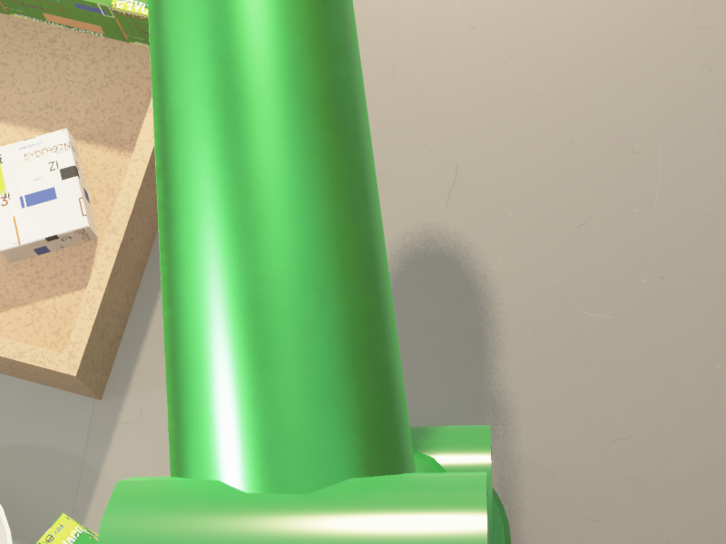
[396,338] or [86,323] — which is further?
[86,323]

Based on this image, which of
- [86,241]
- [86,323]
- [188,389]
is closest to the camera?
[188,389]

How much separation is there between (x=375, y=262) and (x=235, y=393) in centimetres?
7.2

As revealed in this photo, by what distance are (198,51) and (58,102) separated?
0.726 m

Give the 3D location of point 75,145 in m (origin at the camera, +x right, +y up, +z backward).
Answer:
(-0.218, 0.096, -1.251)

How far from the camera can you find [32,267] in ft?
4.037

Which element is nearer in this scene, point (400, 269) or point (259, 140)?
point (259, 140)

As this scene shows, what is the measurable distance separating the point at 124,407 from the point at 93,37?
296 mm

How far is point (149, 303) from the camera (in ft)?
3.995

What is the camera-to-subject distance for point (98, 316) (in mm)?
1144

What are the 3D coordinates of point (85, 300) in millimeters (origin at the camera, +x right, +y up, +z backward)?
(-192, -20, -1143)

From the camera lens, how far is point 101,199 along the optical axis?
1242 millimetres

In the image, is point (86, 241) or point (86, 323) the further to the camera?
point (86, 241)

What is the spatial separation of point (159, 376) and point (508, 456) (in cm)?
25.9

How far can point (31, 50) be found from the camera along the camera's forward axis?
1284mm

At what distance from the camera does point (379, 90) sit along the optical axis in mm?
1253

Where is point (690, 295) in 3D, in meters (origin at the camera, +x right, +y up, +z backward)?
(0.235, -0.017, -1.186)

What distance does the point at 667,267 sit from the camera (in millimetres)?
1194

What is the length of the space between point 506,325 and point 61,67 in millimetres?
400

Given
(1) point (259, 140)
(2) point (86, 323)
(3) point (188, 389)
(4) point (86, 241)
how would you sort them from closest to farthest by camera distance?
(3) point (188, 389) < (1) point (259, 140) < (2) point (86, 323) < (4) point (86, 241)

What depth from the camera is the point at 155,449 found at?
1.185m

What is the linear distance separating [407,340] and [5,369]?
0.950ft

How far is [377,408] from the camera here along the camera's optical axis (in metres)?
0.502
